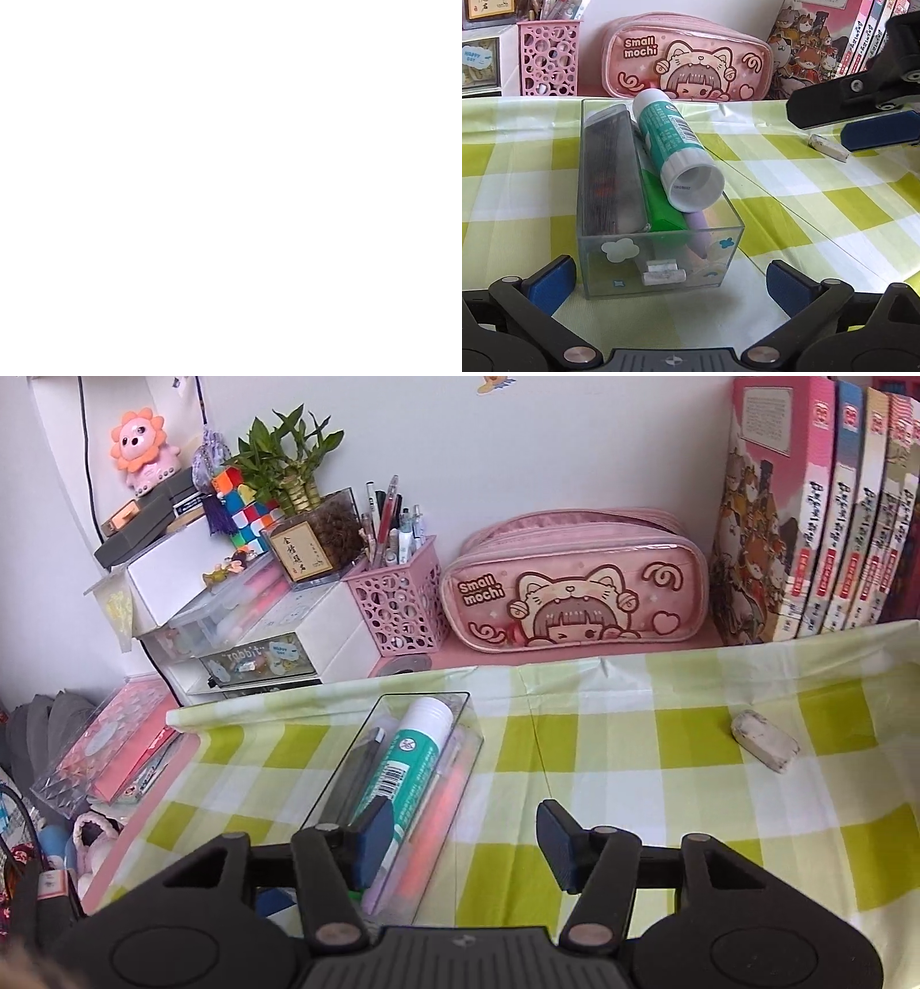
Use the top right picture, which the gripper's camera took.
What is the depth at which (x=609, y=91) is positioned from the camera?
0.342m

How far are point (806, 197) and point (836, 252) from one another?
2.53 inches

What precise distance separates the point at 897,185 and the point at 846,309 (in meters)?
0.296

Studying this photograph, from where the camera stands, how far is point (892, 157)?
0.353 meters

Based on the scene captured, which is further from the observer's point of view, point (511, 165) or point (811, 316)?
point (511, 165)

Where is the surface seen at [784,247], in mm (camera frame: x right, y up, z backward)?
(62, -40, -195)

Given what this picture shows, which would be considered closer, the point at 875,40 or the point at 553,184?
the point at 553,184

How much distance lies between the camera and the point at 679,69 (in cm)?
34.5

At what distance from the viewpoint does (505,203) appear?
0.183 meters

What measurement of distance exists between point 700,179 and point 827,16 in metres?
0.340

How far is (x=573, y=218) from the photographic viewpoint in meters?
0.186

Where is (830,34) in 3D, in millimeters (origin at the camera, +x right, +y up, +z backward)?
(180, 193, -335)

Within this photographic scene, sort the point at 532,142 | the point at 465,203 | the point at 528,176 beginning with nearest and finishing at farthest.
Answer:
1. the point at 465,203
2. the point at 528,176
3. the point at 532,142

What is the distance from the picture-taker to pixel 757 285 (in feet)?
0.545

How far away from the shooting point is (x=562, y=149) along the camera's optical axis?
24.9cm

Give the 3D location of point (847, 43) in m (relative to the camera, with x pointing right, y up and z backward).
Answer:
(0.190, 0.170, -0.311)

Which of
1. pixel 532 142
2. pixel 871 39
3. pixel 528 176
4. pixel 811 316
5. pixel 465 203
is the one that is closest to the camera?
pixel 811 316

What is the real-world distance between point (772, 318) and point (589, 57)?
0.379 metres

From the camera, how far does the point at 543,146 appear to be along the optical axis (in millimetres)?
248

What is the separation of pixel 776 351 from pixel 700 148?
11.0cm

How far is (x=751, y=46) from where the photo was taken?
0.364m

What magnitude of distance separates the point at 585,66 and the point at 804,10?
320mm

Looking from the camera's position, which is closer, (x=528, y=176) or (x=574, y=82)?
(x=528, y=176)
